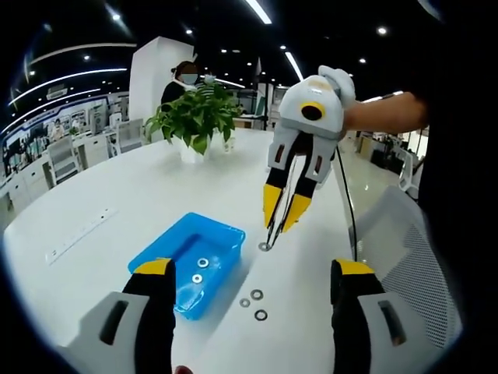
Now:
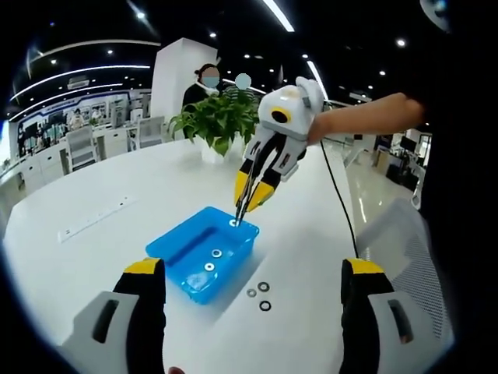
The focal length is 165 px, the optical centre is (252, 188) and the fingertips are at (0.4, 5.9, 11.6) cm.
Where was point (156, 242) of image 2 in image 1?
[139, 256]
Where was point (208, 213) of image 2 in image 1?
[190, 219]
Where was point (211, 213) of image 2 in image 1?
[193, 219]
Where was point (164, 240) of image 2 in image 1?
[148, 253]
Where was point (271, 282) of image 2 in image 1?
[265, 289]
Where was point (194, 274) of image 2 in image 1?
[182, 288]
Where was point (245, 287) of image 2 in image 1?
[237, 296]
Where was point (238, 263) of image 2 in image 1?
[227, 272]
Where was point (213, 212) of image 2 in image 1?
[195, 218]
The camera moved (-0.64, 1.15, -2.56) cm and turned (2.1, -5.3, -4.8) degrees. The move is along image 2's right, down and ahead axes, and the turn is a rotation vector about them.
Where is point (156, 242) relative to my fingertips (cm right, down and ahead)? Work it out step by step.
Same point in image 1: (139, 256)
Lens distortion: too large to triangulate
Depth ≈ 22.2 cm
Right of the camera ≈ -15.5 cm
Down from the camera ≈ 8.7 cm
Offset = (right, down, depth) - fingertips = (-15.5, 8.7, 22.2) - (0.4, 5.9, 11.6) = (-15.9, 2.8, 10.6) cm
Is that point where the fingertips would close? no
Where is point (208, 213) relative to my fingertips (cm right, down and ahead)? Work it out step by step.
Same point in image 1: (190, 219)
Lens distortion: small
Without the rotation = (190, 219) rotated by (-2.1, 5.3, 4.8) degrees = (204, 220)
Parallax in y = 220 - 213 = 7 px, too small to triangulate
Depth ≈ 33.1 cm
Right of the camera ≈ -9.0 cm
Down from the camera ≈ 5.1 cm
Offset = (right, down, depth) - fingertips = (-9.0, 5.1, 33.1) - (0.4, 5.9, 11.6) = (-9.4, -0.8, 21.5) cm
Is that point where the fingertips would close? no
